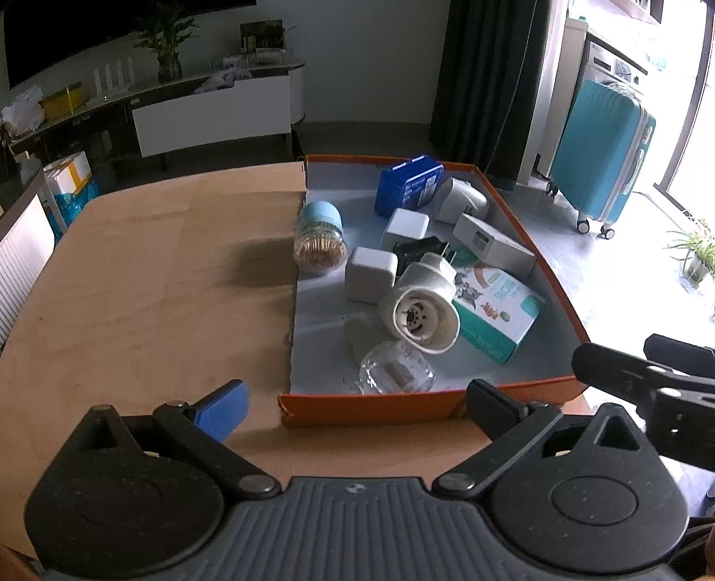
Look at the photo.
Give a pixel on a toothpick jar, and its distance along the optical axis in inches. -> <320, 236>, 11.4 inches
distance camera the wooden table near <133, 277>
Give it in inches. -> approx. 11.9 inches
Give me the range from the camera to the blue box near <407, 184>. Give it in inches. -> approx. 13.5 inches
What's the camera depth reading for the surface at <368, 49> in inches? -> approx. 50.9 inches
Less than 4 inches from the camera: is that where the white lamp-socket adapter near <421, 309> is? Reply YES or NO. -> NO
